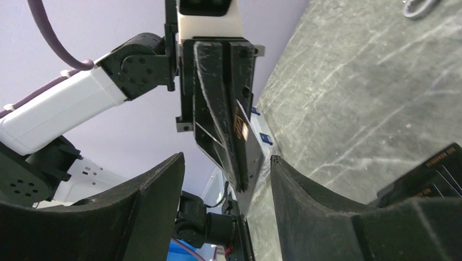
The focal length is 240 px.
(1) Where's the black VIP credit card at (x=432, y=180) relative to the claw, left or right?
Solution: right
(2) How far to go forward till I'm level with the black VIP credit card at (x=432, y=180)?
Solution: 0.5 in
